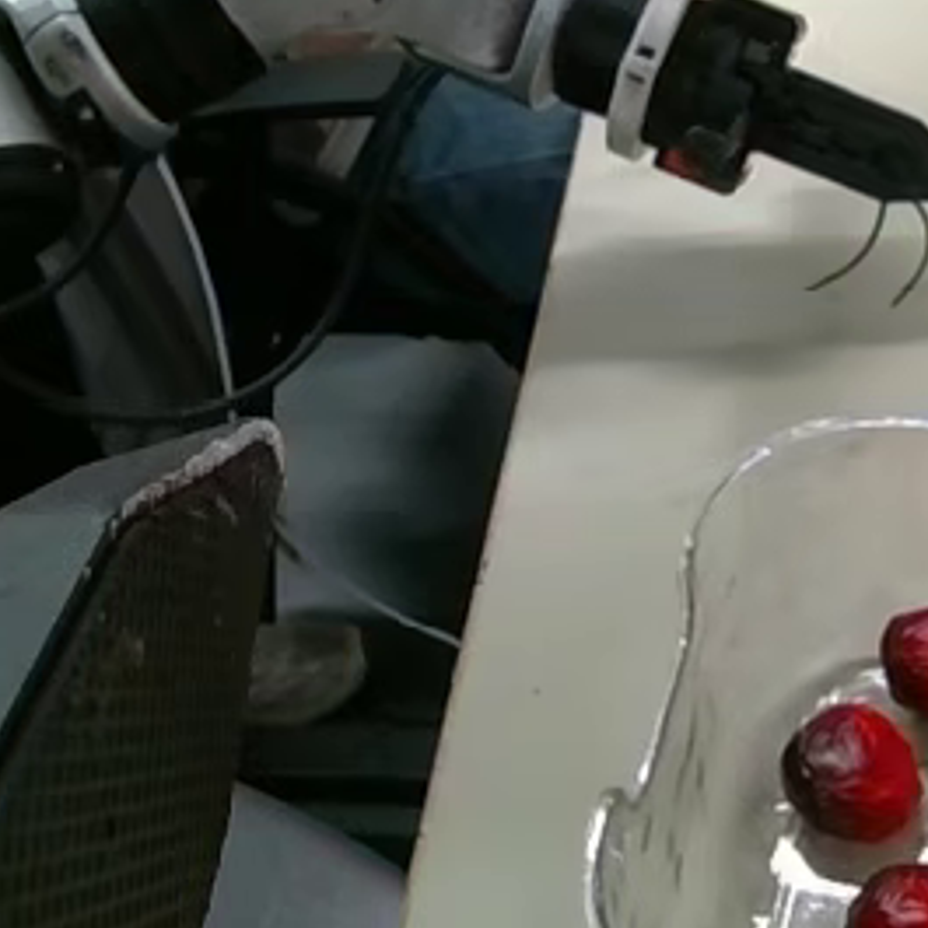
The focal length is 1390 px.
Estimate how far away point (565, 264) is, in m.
0.52
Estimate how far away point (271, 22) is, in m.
0.45
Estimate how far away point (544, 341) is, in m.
0.49
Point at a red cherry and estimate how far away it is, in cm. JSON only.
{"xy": [845, 768], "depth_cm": 31.9}
